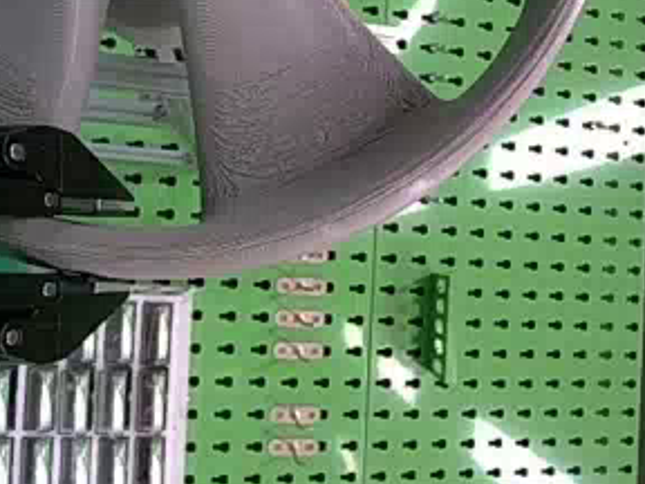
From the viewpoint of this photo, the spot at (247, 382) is 73.6 cm away.
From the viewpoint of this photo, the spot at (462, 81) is 80.6 cm away.
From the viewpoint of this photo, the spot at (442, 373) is 73.5 cm away.
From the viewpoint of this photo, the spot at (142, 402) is 56.8 cm away.
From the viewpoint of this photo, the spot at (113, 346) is 56.7 cm away.
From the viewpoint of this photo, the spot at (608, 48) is 84.5 cm away.
